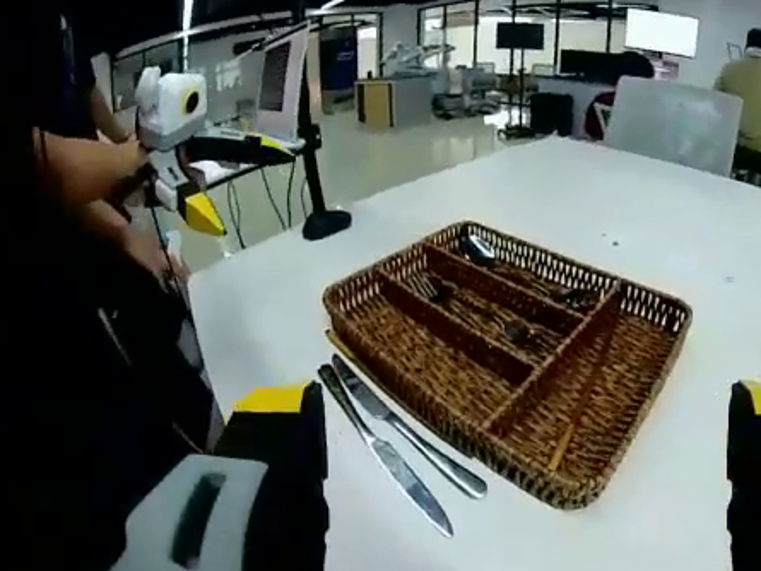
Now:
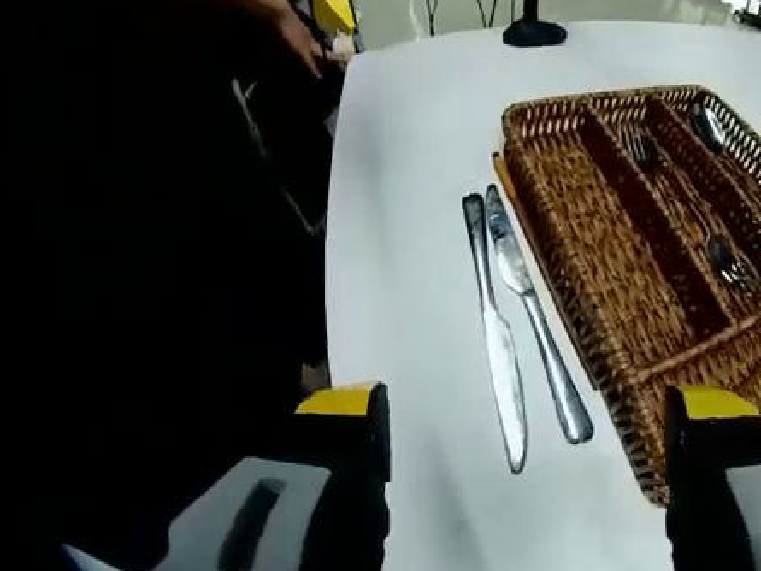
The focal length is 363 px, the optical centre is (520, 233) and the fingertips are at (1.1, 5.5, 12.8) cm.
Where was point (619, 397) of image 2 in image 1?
[484, 449]
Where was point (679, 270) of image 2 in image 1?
[489, 356]
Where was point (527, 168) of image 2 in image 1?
[352, 329]
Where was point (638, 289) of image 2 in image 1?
[466, 382]
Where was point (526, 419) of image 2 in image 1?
[435, 498]
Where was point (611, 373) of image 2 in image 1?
[469, 436]
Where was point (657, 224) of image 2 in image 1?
[461, 334]
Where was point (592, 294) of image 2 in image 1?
[435, 398]
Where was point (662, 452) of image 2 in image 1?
[551, 466]
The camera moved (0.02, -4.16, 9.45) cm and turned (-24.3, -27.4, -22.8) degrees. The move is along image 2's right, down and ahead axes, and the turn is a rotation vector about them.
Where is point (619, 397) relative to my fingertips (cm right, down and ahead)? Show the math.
Match in image 1: (484, 449)
Lens distortion: too large to triangulate
Depth by eye ≈ 19.7 cm
Right of the camera ≈ 6.0 cm
Down from the camera ≈ 9.9 cm
Offset = (right, down, depth) - fingertips = (6.0, 9.9, 19.7) - (1.1, 5.5, 12.8) = (4.9, 4.4, 6.9) cm
Between the fingers? no
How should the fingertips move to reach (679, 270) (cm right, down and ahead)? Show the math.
Match in image 1: (489, 356)
Lens distortion: small
Without the rotation = (489, 356) rotated by (24.3, 27.4, 22.8) degrees = (649, 215)
Parallax in y = 215 - 270 = -55 px
Pixels from centre = 215 - 233 = -18 px
Depth = (focal length · move down - pixels from centre · move ahead) / parallax = (363 · (-4.16) - (-18) · 9.45) / (-55) = (-1510.08 - (-170.1)) / (-55) = -1339.98 / (-55) = 24.4 cm
Right of the camera ≈ 11.5 cm
Down from the camera ≈ 2.7 cm
Offset = (right, down, depth) - fingertips = (11.5, 2.7, 24.4) - (1.1, 5.5, 12.8) = (10.4, -2.8, 11.6) cm
Between the fingers? no
